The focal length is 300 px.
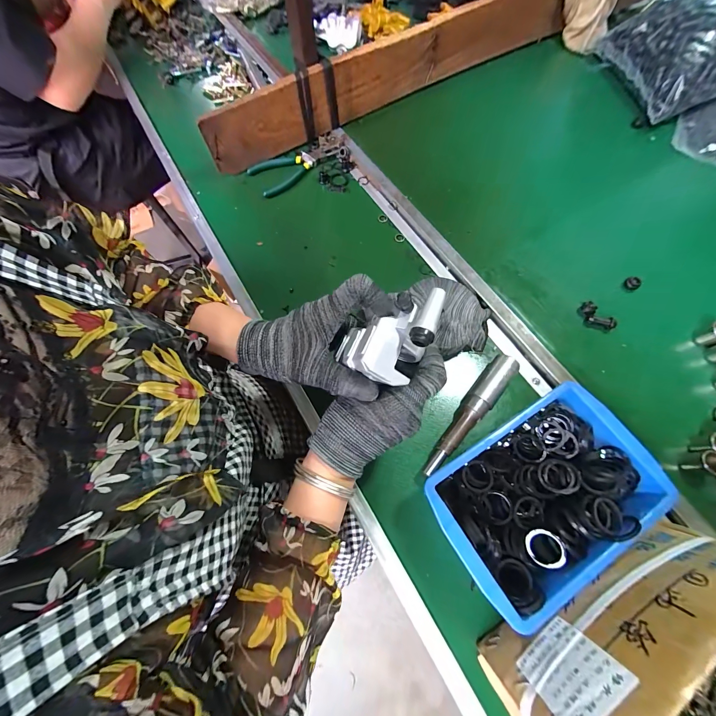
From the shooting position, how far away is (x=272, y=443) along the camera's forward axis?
1.225ft

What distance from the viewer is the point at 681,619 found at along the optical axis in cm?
18.8

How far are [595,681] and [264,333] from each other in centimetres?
32.4

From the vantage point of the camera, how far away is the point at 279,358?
0.815ft

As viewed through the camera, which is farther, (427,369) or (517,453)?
(517,453)

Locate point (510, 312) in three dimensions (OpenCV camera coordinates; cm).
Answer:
(20.6, -6.1, 40.5)

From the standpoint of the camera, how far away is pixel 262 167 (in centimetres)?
51.2

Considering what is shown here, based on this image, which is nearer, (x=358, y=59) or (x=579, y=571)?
(x=579, y=571)

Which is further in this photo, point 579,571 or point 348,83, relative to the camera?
point 348,83

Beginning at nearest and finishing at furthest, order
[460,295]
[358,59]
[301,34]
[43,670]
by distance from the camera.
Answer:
[43,670] < [460,295] < [301,34] < [358,59]

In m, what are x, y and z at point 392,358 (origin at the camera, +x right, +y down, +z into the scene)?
(0.027, 0.001, 0.232)

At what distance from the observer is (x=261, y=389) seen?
16.68 inches

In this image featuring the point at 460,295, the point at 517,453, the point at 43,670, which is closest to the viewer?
the point at 43,670

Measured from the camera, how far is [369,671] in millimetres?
831

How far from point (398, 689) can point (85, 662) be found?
1050mm

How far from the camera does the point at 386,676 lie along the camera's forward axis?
2.705ft

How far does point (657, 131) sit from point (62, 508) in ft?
2.936

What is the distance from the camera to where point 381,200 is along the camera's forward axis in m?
0.490

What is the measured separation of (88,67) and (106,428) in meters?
0.910

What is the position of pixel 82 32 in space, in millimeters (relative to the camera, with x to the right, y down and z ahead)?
(-546, -645, 597)

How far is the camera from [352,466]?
0.832 feet

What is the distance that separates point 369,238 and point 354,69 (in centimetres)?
28.3

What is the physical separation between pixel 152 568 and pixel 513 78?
2.968 feet
